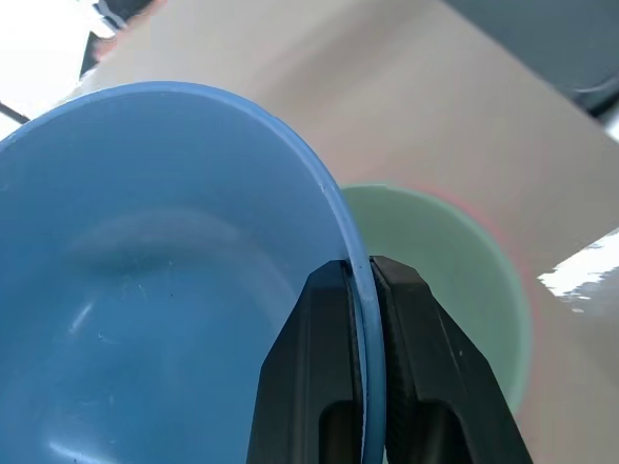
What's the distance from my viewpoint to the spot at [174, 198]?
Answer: 0.14 m
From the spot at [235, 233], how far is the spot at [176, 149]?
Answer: 0.03 m
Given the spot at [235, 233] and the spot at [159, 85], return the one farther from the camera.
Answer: the spot at [235, 233]
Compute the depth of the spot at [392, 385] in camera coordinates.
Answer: 0.07 m
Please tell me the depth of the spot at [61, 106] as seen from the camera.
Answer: 0.12 m
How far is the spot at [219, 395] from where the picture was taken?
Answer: 0.12 m
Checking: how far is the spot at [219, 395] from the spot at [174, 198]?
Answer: 0.06 m
